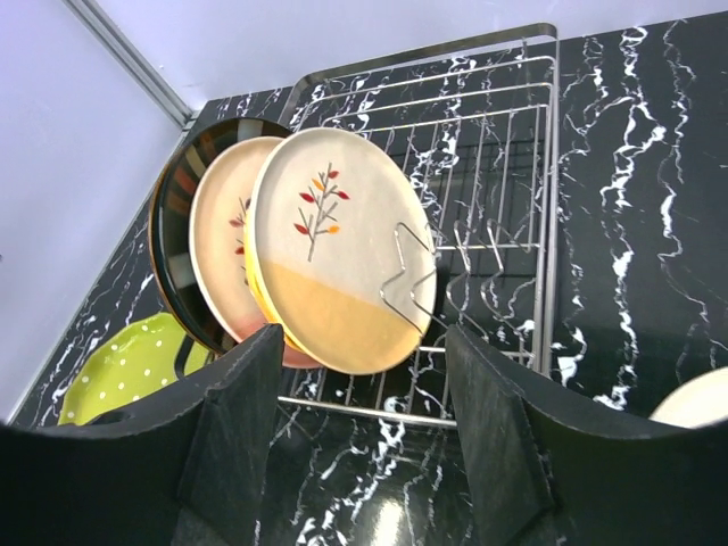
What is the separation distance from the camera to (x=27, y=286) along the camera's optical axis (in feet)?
2.261

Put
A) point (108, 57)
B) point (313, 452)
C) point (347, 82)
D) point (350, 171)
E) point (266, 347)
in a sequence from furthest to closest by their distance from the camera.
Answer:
1. point (108, 57)
2. point (347, 82)
3. point (313, 452)
4. point (350, 171)
5. point (266, 347)

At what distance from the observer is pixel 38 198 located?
693 mm

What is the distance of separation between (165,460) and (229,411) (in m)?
0.028

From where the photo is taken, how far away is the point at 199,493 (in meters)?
0.076

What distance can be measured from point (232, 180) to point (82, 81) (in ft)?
1.897

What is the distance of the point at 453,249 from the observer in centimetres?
47.5

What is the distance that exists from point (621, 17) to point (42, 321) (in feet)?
3.082

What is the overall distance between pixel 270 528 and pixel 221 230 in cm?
26.7

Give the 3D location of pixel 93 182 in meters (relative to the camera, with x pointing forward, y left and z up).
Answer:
(0.769, 0.479, 0.166)

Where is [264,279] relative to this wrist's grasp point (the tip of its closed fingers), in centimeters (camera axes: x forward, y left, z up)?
(16.7, 7.2, 1.8)

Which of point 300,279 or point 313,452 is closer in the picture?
point 300,279

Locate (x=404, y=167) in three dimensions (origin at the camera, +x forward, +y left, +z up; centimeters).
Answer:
(56.6, -4.5, 14.0)

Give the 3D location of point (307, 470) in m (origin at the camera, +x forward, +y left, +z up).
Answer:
(0.410, 0.056, -0.178)

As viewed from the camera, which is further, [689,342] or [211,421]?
[689,342]

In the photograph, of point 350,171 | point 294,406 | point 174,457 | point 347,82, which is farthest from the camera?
point 347,82

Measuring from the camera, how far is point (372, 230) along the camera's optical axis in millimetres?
391

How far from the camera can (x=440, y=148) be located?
0.561 meters

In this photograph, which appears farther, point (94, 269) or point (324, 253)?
point (94, 269)

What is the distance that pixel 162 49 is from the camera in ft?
2.570

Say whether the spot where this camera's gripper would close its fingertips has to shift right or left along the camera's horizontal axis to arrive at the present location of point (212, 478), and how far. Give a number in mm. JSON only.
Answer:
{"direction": "left", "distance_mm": 27}

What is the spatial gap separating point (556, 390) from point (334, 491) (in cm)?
35.1

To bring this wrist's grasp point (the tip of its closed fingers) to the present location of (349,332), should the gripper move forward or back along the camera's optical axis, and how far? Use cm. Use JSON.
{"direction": "forward", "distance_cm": 20.6}

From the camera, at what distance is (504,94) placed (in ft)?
1.863

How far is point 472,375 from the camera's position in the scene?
11.2 cm

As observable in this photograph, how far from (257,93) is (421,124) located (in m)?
0.372

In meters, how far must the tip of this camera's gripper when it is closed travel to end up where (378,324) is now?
0.229
